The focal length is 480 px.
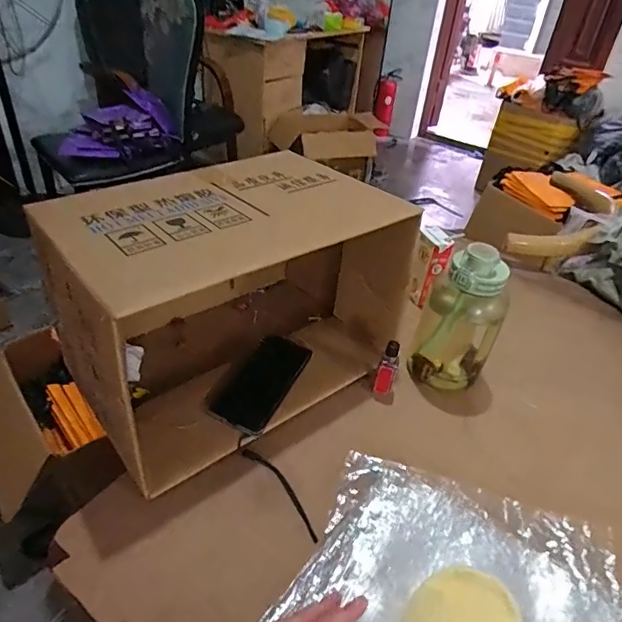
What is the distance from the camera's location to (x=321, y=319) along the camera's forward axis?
805 millimetres

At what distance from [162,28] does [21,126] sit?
710 millimetres

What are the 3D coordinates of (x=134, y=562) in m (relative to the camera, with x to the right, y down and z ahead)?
(-0.176, 0.252, 0.485)

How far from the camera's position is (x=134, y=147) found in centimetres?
189.4

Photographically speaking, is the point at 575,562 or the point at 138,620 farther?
the point at 575,562

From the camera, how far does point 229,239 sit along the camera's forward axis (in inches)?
21.41

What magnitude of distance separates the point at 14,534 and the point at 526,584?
1114 mm

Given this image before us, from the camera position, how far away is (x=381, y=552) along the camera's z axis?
509mm

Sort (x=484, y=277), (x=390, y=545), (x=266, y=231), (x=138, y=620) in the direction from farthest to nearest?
(x=484, y=277) → (x=266, y=231) → (x=390, y=545) → (x=138, y=620)

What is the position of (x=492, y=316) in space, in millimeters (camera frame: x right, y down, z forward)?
(249, 8, 665)

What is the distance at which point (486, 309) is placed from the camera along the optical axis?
665mm

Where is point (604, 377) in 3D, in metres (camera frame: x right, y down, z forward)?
(0.447, 0.102, 0.739)

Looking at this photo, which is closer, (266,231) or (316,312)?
(266,231)

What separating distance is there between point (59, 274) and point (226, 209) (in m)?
0.20

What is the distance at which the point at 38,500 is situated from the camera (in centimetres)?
111.1

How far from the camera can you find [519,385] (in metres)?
0.74

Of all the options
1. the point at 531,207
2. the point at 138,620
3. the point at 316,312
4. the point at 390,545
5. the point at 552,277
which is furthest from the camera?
the point at 531,207

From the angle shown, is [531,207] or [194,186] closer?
[194,186]

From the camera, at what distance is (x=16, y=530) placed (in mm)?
1110

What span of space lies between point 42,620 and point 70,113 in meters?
2.18

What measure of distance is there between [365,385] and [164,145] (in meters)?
1.67

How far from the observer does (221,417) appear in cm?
61.2

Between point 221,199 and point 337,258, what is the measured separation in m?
0.22
